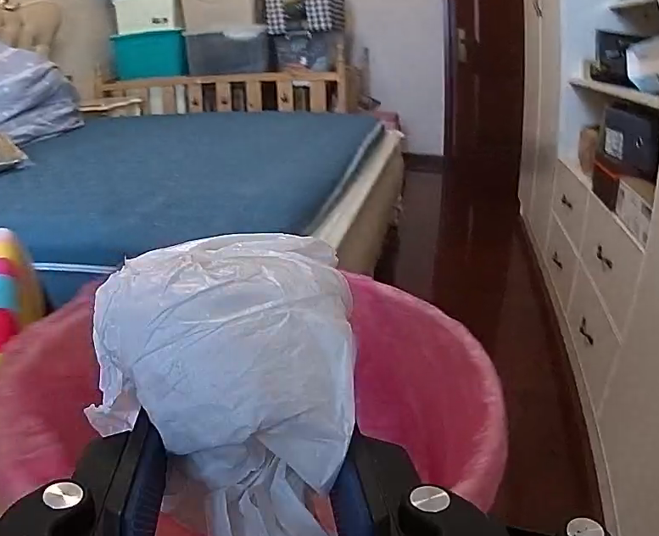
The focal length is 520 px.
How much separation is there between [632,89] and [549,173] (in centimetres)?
78.9

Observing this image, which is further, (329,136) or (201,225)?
(329,136)

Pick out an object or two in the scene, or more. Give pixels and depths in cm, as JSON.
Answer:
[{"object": "blue bed", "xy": [170, 177], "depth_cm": 116.9}, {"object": "crumpled white plastic bag", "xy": [238, 356], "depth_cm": 9.3}, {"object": "pink-lined trash bin", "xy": [443, 373], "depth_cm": 26.6}]

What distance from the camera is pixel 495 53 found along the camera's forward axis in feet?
11.000

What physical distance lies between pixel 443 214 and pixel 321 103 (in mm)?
988

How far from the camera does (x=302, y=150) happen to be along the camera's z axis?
145.5 centimetres

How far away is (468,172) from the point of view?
146.35 inches

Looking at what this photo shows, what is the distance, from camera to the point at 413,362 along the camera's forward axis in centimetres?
29.0

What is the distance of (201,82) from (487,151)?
205.1 centimetres

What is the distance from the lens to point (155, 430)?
96mm

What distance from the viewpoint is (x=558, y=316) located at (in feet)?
5.519

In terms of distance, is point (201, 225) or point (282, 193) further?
point (282, 193)

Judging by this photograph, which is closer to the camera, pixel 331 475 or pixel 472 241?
pixel 331 475

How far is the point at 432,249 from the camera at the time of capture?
8.257 ft

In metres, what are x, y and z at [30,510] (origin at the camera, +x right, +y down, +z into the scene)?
(-0.044, 0.037, 0.063)

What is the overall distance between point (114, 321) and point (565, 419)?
59.06 inches

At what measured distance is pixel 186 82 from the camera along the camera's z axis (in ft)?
10.573

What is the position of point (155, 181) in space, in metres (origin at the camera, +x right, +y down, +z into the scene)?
(-0.397, -0.203, 1.152)
